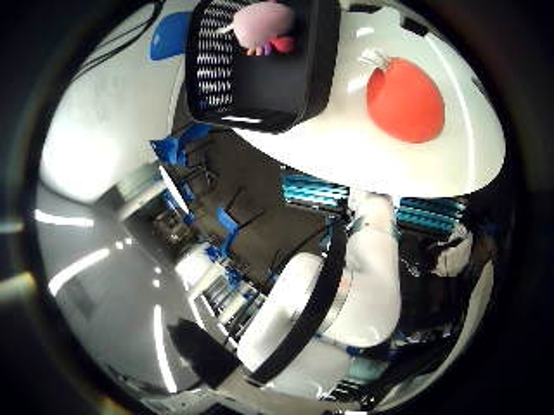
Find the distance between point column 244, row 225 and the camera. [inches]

71.0 in from the camera.

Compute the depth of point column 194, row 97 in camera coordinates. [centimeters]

It's roughly 21.6 cm from the lens.

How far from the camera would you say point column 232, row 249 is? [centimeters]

Roughly 437.6 cm.

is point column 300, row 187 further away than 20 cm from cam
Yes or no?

yes

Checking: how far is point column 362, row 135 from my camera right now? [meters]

The depth is 0.194 m.

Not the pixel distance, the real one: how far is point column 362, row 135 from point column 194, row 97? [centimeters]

Roughly 37.0 cm.

